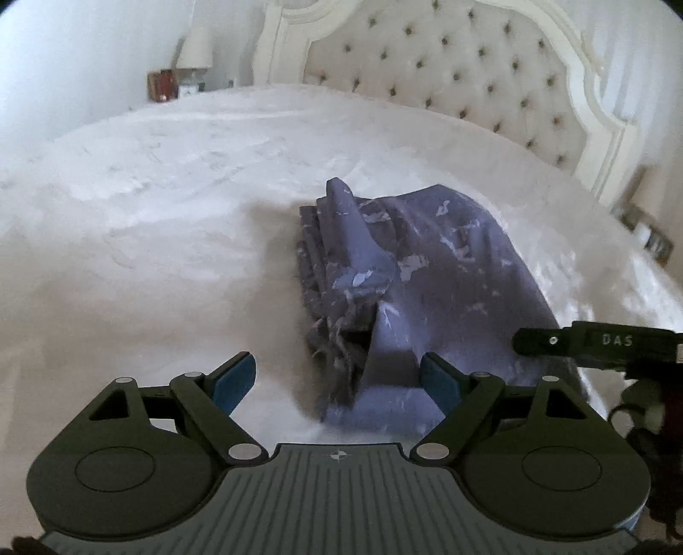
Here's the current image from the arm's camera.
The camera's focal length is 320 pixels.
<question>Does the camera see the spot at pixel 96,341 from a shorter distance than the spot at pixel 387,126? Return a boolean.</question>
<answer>true</answer>
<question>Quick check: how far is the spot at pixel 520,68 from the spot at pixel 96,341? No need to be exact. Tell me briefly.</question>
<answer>1.39m</answer>
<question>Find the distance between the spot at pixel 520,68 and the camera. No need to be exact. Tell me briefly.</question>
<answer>Around 0.81m.</answer>
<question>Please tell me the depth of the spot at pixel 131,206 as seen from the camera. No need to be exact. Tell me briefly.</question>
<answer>0.29m or so.</answer>
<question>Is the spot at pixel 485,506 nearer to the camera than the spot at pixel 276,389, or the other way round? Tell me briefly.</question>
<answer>The spot at pixel 485,506, by the look of it.</answer>
